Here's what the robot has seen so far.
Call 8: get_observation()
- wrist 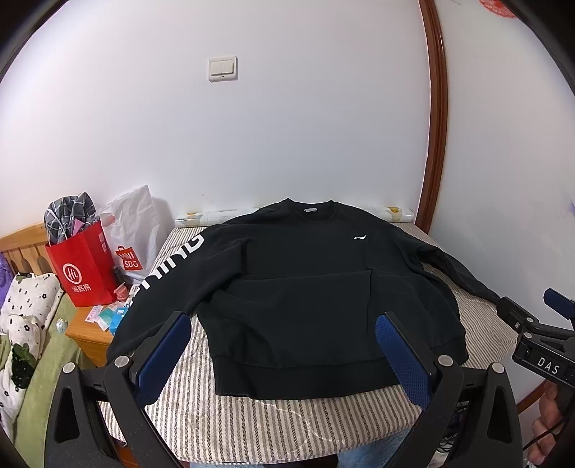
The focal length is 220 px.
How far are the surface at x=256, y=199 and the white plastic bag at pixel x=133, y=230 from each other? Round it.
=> approximately 42 centimetres
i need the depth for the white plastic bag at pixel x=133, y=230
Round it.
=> approximately 58 centimetres
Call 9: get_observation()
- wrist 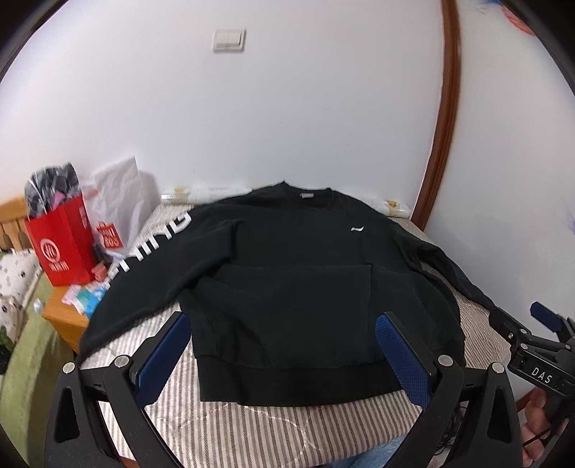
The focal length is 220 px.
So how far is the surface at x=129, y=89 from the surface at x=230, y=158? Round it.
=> approximately 42 centimetres
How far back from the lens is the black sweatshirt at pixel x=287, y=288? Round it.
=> approximately 34 centimetres
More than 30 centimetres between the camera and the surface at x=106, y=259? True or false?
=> true
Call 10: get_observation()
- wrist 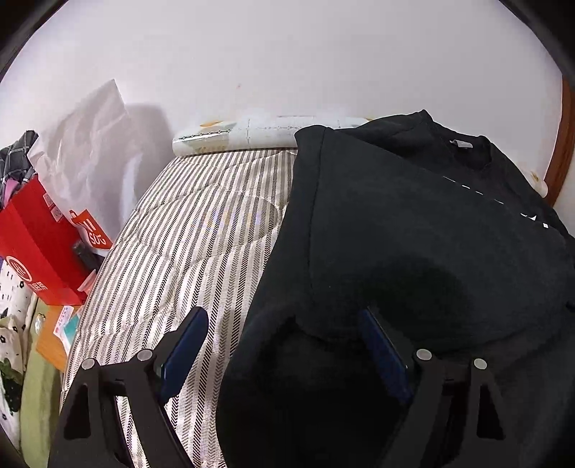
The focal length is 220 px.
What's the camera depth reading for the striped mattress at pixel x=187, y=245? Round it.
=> approximately 18 centimetres
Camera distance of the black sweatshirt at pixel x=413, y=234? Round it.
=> approximately 14 centimetres
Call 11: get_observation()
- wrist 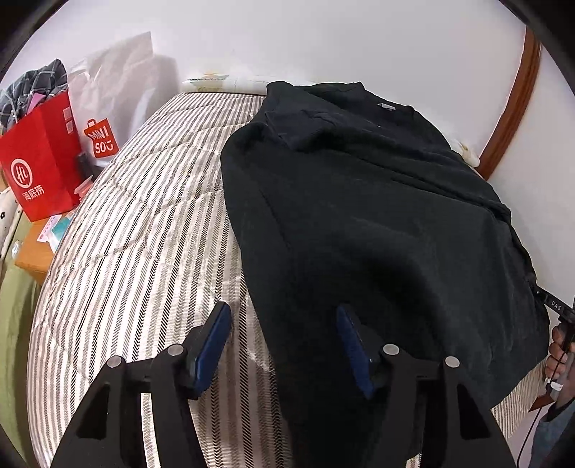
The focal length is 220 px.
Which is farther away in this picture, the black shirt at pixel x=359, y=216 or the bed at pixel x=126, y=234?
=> the black shirt
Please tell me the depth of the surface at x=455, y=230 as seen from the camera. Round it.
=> approximately 19 centimetres
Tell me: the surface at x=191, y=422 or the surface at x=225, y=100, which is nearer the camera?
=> the surface at x=191, y=422
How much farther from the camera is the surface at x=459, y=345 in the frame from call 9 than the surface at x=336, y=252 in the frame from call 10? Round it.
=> 15 centimetres
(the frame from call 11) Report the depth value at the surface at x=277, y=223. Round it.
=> approximately 16 centimetres
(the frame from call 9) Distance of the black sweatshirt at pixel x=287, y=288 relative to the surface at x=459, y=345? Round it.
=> approximately 34 centimetres
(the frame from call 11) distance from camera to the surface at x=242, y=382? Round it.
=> approximately 10 centimetres
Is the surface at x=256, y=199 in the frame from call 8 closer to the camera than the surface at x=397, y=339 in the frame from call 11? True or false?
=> false
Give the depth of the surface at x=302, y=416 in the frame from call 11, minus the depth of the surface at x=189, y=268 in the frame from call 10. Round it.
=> -7 centimetres
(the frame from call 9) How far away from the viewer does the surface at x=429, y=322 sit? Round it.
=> approximately 31 centimetres
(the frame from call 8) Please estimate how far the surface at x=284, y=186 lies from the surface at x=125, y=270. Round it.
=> approximately 63 centimetres
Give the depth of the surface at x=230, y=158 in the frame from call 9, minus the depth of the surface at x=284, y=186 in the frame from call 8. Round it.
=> -10 centimetres
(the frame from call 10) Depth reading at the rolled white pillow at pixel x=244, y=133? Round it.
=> approximately 27 centimetres
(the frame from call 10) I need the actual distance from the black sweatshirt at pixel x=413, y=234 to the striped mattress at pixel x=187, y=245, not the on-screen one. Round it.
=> approximately 18 centimetres
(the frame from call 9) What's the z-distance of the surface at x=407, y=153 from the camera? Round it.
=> approximately 69 centimetres
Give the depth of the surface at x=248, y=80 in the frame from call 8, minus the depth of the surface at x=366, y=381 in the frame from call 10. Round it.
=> 43 centimetres
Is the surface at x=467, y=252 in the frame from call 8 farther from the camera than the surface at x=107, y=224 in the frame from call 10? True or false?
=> true
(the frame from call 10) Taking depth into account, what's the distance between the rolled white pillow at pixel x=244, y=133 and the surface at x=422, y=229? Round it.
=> approximately 25 centimetres
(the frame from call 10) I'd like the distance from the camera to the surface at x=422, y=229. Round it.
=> approximately 14 centimetres
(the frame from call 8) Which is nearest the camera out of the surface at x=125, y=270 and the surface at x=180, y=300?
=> the surface at x=180, y=300
